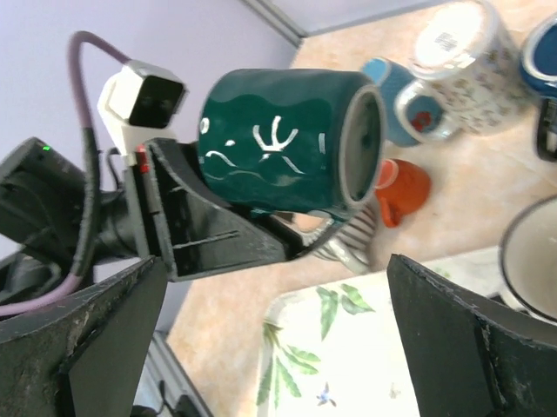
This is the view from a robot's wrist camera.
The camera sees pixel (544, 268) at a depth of 288 mm.
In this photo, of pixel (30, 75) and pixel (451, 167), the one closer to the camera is pixel (451, 167).
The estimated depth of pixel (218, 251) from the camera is 250 mm.
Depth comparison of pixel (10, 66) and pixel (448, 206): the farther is pixel (10, 66).
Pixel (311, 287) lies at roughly 504 mm from the camera.
